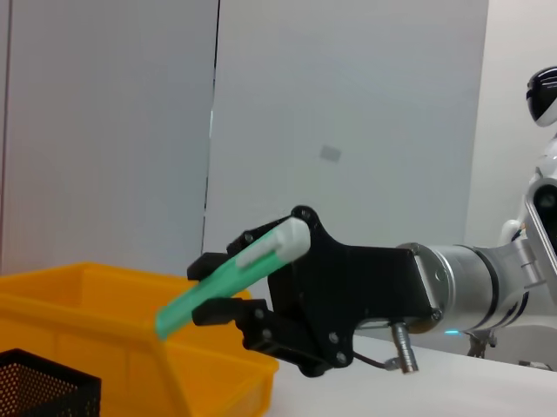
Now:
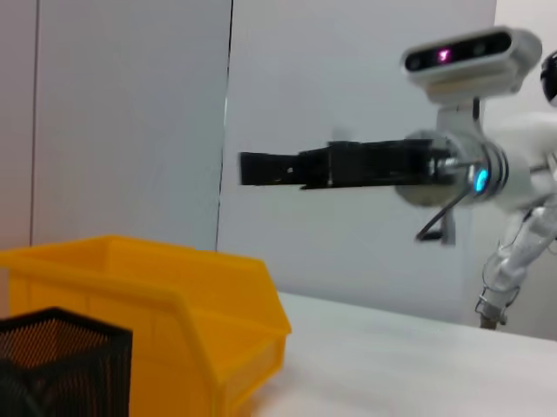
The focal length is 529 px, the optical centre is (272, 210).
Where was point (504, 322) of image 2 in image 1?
[494, 344]
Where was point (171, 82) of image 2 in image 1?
[153, 99]
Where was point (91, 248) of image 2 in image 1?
[63, 277]
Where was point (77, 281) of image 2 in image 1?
[44, 317]
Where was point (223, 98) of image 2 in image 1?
[207, 116]
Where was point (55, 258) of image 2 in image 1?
[23, 289]
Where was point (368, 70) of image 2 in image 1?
[356, 89]
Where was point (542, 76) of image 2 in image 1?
[526, 96]
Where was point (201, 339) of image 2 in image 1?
[180, 382]
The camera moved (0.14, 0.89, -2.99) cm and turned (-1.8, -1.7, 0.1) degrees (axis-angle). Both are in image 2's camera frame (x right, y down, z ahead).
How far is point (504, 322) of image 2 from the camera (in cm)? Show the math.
Match in image 1: (494, 344)
Lens distortion: small
Without the rotation = (494, 344) rotated by (1.8, 1.7, -0.1) degrees = (511, 328)
Parallax in x = 511 - 504 = 7 px, too small to triangulate
Estimated depth ≈ 196.5 cm
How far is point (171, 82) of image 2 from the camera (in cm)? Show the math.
Match in image 1: (153, 99)
Lens distortion: small
Without the rotation = (153, 99) rotated by (1.8, 1.7, -0.1) degrees = (168, 82)
Parallax in x = 168 - 171 = -3 px, too small to triangulate
Estimated depth ≈ 73.4 cm
